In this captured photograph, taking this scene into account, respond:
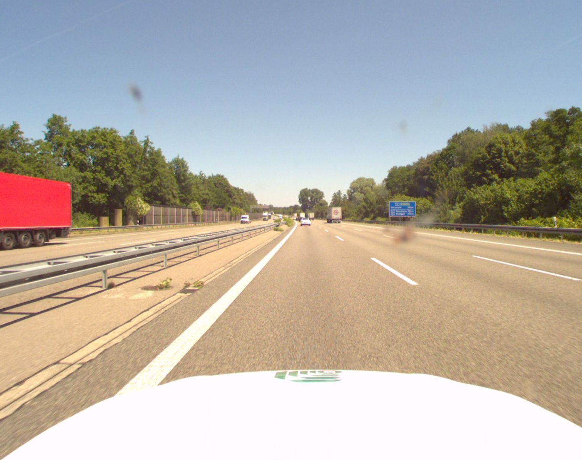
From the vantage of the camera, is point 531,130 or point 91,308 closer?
point 91,308

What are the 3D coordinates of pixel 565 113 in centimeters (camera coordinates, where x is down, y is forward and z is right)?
(-1487, 5175, 3549)

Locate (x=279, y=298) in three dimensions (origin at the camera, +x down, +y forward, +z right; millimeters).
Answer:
(1270, 7865, -217)

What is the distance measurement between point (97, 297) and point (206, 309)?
9.06ft

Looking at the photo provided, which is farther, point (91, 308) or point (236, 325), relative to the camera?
point (91, 308)

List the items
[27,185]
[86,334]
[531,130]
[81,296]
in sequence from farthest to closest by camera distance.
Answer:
[531,130] > [27,185] > [81,296] > [86,334]

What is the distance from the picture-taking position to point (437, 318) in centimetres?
602

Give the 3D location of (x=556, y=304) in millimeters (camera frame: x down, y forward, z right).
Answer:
(1208, 6741, 4387)

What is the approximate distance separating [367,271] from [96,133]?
178 feet

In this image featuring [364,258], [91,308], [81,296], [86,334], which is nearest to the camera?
[86,334]

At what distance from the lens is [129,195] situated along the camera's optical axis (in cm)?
5842

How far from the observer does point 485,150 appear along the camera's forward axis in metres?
72.0

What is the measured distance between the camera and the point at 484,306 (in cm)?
671

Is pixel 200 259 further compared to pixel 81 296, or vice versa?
pixel 200 259

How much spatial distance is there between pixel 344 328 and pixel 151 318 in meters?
3.09

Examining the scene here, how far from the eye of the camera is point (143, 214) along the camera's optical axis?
58.8m

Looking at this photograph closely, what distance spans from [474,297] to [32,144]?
54.2m

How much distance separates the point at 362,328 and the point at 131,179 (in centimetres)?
5714

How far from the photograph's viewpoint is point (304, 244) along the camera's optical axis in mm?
23112

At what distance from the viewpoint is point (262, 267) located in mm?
12847

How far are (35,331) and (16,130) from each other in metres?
51.4

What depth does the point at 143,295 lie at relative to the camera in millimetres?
8455

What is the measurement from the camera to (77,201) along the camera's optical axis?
2879cm
